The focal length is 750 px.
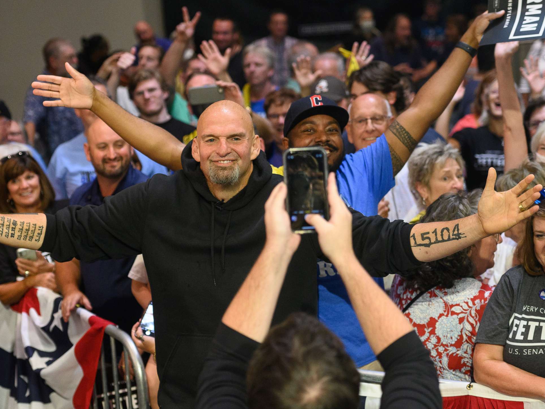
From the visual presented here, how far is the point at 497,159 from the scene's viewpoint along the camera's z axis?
475 centimetres

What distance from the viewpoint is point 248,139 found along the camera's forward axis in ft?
8.53

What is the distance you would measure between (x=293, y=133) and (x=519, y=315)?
1.29 meters

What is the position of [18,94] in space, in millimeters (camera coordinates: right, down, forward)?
(-3454, -1491, 10180)

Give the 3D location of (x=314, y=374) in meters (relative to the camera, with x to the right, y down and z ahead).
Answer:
(0.09, 0.36, 1.58)

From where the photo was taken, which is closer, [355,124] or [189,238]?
[189,238]

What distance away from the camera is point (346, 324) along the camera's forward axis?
2877 mm

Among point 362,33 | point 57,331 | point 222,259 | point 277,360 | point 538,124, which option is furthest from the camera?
point 362,33

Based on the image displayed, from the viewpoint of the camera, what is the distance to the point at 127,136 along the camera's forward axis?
3.16m

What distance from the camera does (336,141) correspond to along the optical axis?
3.31 m

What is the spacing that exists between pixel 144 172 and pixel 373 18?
6601mm

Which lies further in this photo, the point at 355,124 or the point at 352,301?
the point at 355,124

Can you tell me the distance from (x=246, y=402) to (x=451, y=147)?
257 cm

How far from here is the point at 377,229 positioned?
94.6 inches

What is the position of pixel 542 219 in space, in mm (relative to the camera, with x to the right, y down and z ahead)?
(968, 55, 2702)

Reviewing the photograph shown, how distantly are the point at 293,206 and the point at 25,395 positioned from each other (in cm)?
265

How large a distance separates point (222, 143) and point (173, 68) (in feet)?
14.2

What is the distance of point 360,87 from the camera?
469cm

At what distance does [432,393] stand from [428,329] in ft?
3.86

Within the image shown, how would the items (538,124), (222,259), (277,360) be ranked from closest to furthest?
(277,360) → (222,259) → (538,124)

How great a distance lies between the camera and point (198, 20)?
10393mm

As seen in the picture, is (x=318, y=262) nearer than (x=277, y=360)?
No

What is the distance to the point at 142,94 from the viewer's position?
17.7ft
